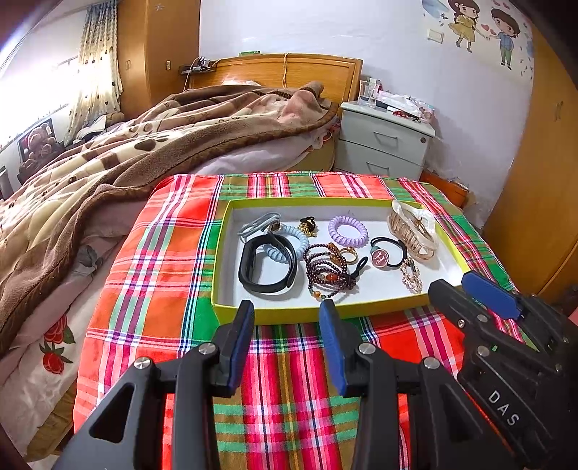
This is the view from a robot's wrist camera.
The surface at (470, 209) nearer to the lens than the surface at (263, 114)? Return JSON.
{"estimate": false}
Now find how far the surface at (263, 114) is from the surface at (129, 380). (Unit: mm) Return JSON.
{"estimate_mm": 1043}
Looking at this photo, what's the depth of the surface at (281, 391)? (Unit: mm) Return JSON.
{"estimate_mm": 143}
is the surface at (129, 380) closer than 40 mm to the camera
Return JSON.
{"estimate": false}
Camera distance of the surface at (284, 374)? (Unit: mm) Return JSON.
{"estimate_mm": 153}
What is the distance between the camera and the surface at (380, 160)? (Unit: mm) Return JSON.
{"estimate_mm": 819}
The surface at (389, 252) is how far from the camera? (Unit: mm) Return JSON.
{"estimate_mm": 251}
